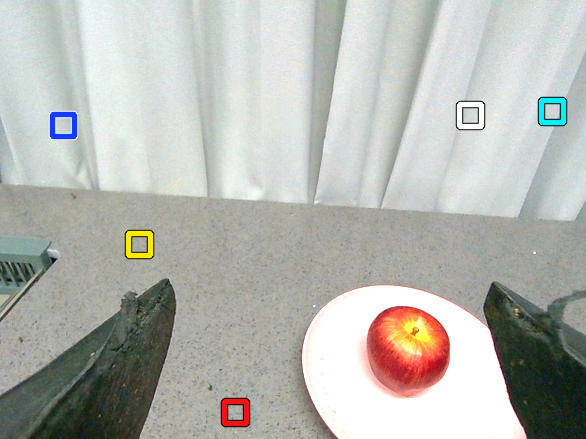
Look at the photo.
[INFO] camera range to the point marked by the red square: 0.35 m
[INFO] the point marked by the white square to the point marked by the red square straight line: 0.56 m
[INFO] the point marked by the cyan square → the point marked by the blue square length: 0.82 m
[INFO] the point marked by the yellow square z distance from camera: 0.57 m
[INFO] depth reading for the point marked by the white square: 0.61 m
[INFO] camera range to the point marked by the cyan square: 0.60 m
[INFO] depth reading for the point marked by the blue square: 0.64 m
